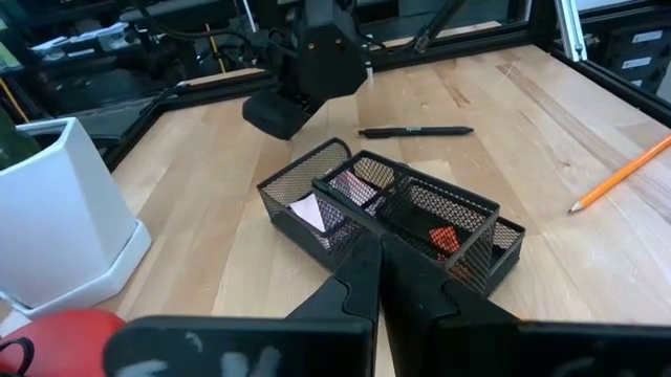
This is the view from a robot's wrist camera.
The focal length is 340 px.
how far away is the white pot at (63, 209) from the camera in this shot
Tell me briefly.
=> Roughly 26.9 cm from the viewpoint.
The spot at pixel (568, 194) and the spot at pixel (170, 193): which is further from the camera? Answer in a sentence.
=> The spot at pixel (170, 193) is the more distant one.
Tell me the distance between the camera and the spot at pixel (610, 265). Tell me briefly.
=> 25.2 cm.
For my depth test, please say which of the spot at pixel (514, 261) and the spot at pixel (120, 142) is the farther object. Tell me briefly.
=> Farther: the spot at pixel (120, 142)
Which is further into the scene, the spot at pixel (120, 183) or the spot at pixel (153, 252)? Tell me briefly.
=> Probably the spot at pixel (120, 183).
Work out how far the white pot at (63, 209) is from the spot at pixel (568, 194). Answer in a sentence.
=> It comes to 43.9 cm.
